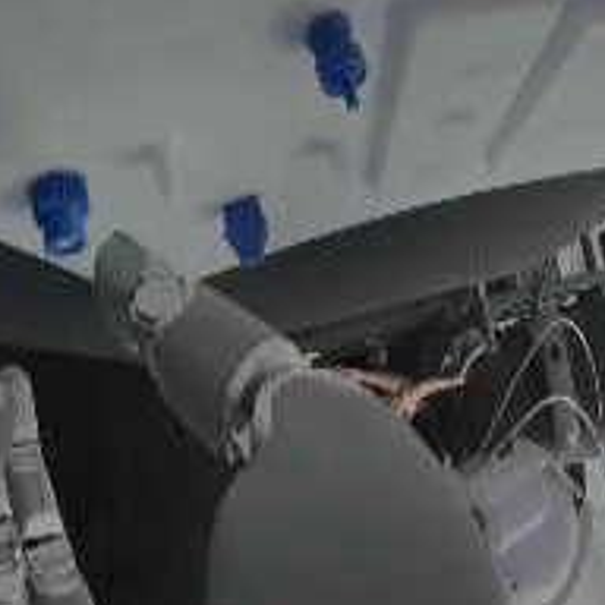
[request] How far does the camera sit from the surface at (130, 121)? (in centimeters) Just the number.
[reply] 13.0
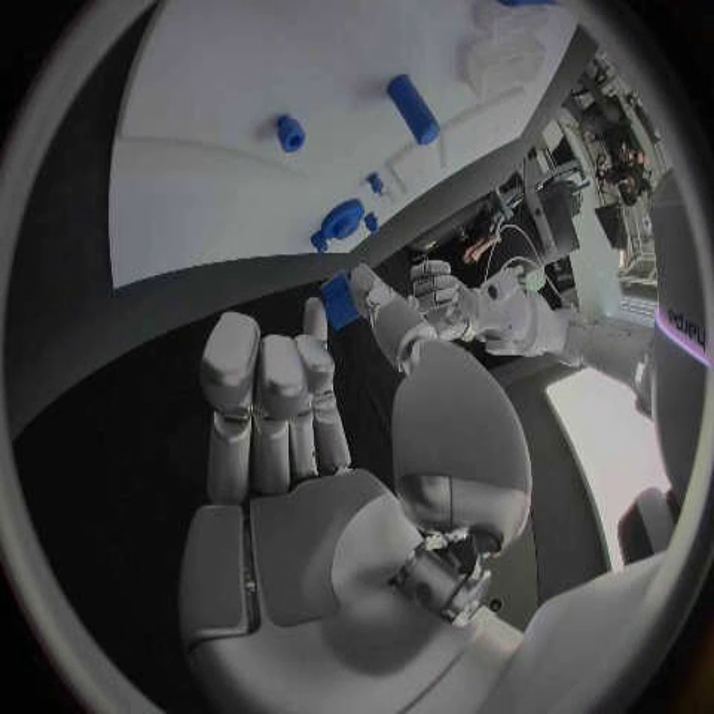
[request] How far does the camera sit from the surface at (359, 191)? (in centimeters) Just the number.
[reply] 20.9
